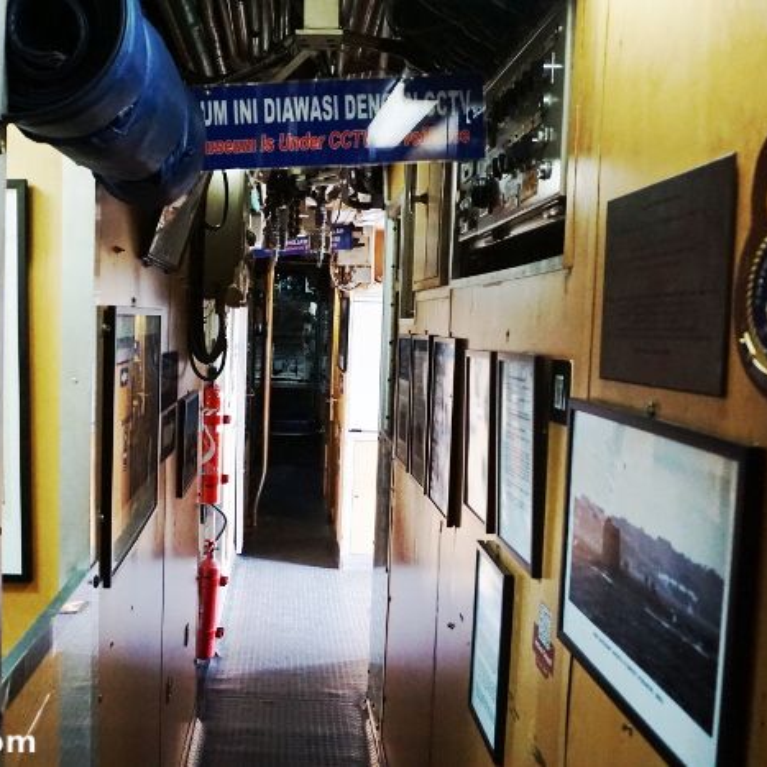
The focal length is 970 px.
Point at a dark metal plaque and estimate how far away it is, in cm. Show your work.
Position in the image: (670, 281)
Edge pixels: (656, 385), (688, 171)
Apparent size = sqrt((688 - 656)**2 + (385 - 171)**2) = 216 px
True size ~ 23.5 cm
Distance from the camera = focal length * true size / apparent size = 970 * 23.5 / 216 = 105.5 cm
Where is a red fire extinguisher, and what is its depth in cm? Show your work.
Position in the image: (211, 444)
Edge pixels: (211, 383), (211, 503)
Apparent size = 503 - 383 = 120 px
True size ~ 46.6 cm
Distance from the camera = focal length * true size / apparent size = 970 * 46.6 / 120 = 376.7 cm
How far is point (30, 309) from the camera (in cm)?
172.1
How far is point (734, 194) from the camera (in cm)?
95.1
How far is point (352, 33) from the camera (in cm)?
178.0
